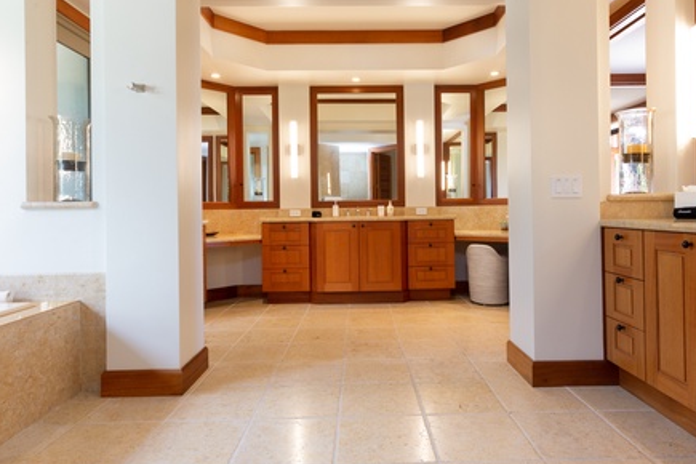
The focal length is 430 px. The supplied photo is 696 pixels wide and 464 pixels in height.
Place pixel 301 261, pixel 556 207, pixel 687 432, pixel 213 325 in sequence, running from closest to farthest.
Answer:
pixel 687 432 → pixel 556 207 → pixel 213 325 → pixel 301 261

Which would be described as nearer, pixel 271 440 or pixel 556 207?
pixel 271 440

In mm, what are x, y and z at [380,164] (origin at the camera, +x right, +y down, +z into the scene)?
(394, -822, 5083)

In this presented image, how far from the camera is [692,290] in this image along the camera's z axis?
1694mm

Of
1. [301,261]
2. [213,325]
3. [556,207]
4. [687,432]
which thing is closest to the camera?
[687,432]

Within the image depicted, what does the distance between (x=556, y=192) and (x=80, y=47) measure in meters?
3.01

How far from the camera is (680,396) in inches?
70.1

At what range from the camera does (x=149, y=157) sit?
239 cm

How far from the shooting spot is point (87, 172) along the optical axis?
257 cm

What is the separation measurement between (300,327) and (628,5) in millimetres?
3599

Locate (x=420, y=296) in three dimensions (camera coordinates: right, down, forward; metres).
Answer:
(0.79, 0.69, 4.67)

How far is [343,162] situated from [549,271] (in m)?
3.14

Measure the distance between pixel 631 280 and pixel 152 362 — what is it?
2563 mm

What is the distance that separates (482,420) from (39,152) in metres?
2.83

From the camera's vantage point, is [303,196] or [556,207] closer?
[556,207]

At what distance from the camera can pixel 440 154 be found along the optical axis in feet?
16.3

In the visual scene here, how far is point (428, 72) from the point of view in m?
4.54

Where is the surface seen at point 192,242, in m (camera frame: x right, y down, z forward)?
(-0.91, 0.05, 2.62)

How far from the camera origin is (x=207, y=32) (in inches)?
157

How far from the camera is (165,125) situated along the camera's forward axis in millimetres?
2382

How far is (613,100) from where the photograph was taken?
18.2ft

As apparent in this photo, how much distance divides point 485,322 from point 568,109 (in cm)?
207

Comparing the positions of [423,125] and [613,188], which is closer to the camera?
[613,188]
